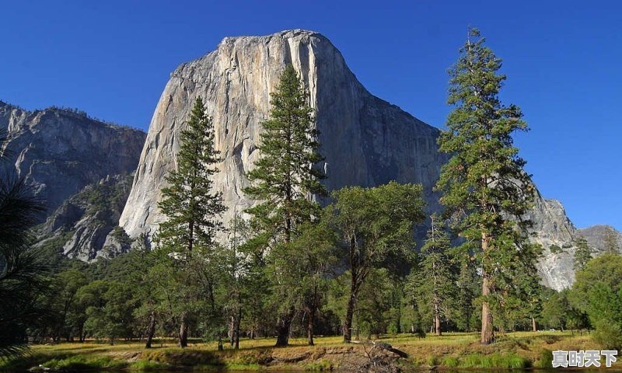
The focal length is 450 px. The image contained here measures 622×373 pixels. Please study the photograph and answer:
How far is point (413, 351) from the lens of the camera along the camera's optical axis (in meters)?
21.1

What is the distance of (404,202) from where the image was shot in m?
27.1

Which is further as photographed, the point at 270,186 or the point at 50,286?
the point at 270,186

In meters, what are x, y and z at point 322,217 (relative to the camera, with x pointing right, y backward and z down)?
(0.69, -27.33, 1.87)

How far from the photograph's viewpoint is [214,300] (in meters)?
25.5

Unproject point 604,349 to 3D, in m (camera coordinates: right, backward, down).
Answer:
(12.76, -19.55, 7.08)

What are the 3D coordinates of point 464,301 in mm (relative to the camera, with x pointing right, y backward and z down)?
(20829, -60969, 15661)

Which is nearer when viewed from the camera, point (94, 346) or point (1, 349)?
point (1, 349)

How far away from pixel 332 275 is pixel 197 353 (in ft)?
29.6

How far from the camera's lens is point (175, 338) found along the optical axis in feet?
182

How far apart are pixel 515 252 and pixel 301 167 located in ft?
46.3

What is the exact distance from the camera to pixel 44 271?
24.4 feet

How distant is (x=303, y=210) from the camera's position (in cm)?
2752

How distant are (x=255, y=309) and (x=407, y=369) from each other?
10.1 m

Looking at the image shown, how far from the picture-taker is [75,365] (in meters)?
24.3

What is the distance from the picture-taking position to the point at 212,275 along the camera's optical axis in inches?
1017

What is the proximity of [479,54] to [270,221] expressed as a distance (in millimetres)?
15386

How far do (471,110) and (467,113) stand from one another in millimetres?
464

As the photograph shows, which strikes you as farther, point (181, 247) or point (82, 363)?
point (181, 247)

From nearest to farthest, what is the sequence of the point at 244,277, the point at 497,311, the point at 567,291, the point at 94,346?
the point at 497,311 < the point at 244,277 < the point at 94,346 < the point at 567,291

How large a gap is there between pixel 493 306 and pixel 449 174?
7.08 m

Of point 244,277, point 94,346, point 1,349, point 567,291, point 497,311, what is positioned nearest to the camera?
point 1,349

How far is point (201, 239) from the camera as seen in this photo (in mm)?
31125
